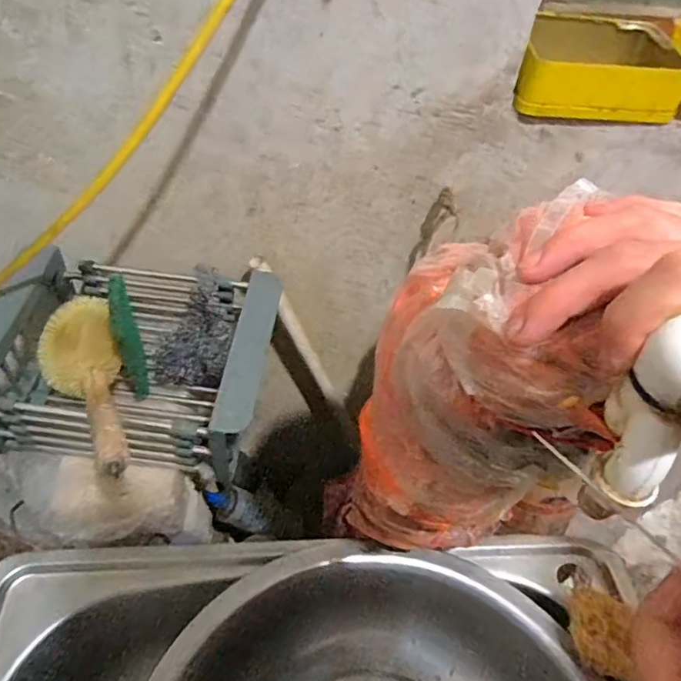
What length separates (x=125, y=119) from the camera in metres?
0.519

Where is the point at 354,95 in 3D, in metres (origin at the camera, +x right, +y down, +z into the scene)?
(0.012, -0.213, 0.514)

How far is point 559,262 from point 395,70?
1.110 ft

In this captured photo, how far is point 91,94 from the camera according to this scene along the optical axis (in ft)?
1.658

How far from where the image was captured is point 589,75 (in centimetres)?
50.7

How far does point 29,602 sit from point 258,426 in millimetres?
423

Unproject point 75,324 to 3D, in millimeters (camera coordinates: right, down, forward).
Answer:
(-256, -15, 543)

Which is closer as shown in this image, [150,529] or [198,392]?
[150,529]

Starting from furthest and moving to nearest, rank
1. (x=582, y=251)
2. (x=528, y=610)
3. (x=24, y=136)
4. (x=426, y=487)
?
(x=24, y=136) → (x=528, y=610) → (x=426, y=487) → (x=582, y=251)

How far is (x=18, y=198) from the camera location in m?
0.560

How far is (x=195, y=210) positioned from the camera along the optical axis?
0.586m

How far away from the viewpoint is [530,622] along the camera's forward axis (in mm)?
442

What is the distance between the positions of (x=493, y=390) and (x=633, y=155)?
16.65 inches

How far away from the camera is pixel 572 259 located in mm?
230

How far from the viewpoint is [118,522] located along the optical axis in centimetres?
47.6

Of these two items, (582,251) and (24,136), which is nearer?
(582,251)

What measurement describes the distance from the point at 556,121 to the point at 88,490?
0.535 meters

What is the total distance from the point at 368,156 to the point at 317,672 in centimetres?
47.5

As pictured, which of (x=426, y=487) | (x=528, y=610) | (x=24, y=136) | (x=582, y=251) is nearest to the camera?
(x=582, y=251)

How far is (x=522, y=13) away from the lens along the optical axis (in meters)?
0.480

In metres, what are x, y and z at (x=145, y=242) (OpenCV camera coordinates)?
(-0.206, -0.102, 0.603)

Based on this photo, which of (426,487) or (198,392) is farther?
(198,392)

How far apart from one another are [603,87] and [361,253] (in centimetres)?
26.4
